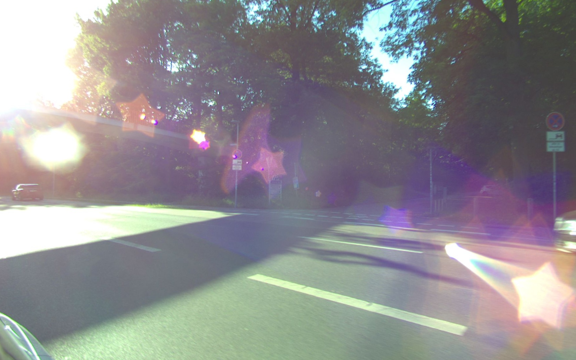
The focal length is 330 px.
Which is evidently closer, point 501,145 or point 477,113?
point 477,113

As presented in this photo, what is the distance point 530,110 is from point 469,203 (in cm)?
1555

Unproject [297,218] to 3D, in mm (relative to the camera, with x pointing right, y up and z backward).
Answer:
(387, -1449, -12880)

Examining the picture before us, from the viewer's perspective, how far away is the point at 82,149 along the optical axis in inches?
1708

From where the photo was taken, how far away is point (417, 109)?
55607 mm

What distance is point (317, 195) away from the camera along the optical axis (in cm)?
2522

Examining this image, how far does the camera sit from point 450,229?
382 inches

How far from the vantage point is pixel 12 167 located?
56.7 meters

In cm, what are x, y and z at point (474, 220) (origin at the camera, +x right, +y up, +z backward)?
(698, -146, -1230)

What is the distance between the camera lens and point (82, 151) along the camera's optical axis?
44458mm

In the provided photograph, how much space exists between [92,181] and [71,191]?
4998mm

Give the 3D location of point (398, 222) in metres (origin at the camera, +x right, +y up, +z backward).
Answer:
(3.85, -1.45, -11.47)

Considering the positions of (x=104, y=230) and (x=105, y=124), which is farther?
(x=105, y=124)

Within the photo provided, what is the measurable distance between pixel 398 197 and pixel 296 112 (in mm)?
20304

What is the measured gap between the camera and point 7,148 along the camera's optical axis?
5599cm

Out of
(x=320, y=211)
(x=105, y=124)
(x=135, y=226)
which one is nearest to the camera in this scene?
(x=135, y=226)

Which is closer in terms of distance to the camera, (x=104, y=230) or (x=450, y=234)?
(x=450, y=234)

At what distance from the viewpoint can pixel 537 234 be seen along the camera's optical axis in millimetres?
8431

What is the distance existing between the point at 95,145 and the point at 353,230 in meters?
44.6

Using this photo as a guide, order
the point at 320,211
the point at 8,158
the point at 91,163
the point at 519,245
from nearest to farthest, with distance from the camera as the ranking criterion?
1. the point at 519,245
2. the point at 320,211
3. the point at 91,163
4. the point at 8,158

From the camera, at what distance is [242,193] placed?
26.0 metres

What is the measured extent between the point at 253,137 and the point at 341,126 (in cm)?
1138

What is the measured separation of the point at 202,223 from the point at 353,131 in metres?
26.5
